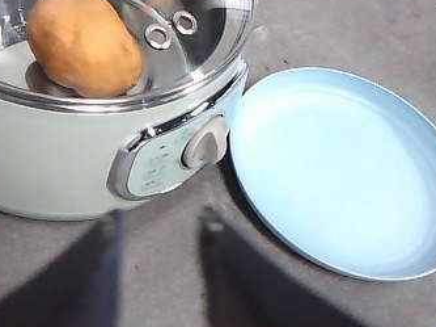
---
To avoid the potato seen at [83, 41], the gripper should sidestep right.
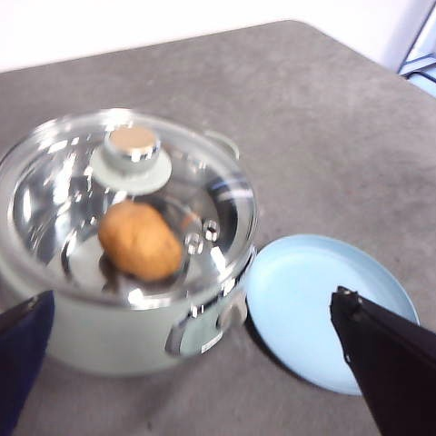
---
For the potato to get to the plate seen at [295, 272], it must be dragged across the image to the right.
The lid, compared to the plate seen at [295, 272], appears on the left side in the image.
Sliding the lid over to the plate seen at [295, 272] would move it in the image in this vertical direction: down.
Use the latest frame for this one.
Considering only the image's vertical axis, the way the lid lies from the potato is up.
